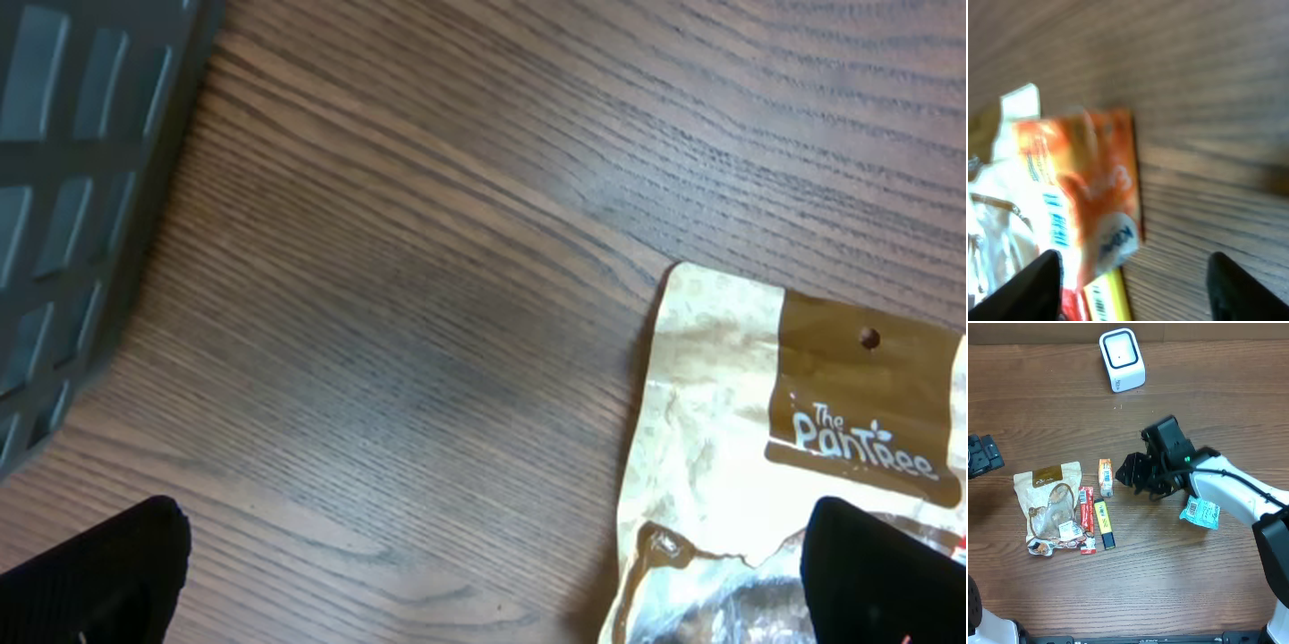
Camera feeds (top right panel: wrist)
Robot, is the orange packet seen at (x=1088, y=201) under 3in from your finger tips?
Yes.
